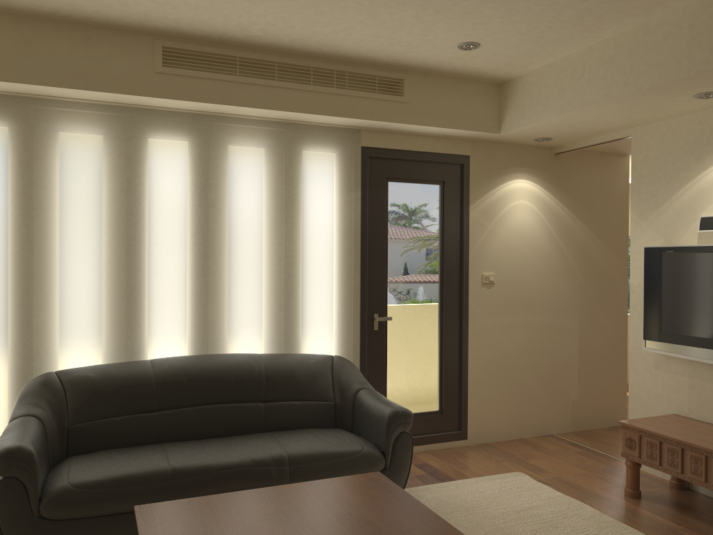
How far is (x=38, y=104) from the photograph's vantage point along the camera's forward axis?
12.9 feet

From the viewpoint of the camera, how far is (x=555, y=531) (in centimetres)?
359

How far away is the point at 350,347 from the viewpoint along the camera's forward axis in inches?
189

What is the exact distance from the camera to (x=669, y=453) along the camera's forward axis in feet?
12.5

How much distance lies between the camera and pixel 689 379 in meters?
4.28

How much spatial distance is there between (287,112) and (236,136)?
429 mm

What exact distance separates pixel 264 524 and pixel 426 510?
70 cm

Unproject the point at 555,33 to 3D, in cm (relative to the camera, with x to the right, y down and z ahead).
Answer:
(125, -147, 388)

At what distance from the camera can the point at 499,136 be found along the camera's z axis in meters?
5.08

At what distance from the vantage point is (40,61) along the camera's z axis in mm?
3693

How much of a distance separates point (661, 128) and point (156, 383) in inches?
155

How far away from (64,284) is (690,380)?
4274 mm

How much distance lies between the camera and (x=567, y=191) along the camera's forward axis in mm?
5661

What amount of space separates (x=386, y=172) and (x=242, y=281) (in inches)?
57.4

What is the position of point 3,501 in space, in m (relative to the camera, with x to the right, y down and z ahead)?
(-1.71, 1.13, 2.99)

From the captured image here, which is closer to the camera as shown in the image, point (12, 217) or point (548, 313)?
point (12, 217)

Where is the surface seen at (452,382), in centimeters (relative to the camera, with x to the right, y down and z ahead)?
(82, 98, 523)

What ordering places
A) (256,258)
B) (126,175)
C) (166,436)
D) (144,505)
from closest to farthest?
(144,505)
(166,436)
(126,175)
(256,258)

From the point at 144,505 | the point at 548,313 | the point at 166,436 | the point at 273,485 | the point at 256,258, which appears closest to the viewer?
the point at 144,505

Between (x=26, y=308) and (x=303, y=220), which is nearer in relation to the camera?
(x=26, y=308)

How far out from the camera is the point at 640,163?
4.68 metres

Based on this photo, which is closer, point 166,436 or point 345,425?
point 166,436

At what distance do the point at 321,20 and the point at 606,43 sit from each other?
1.83 m
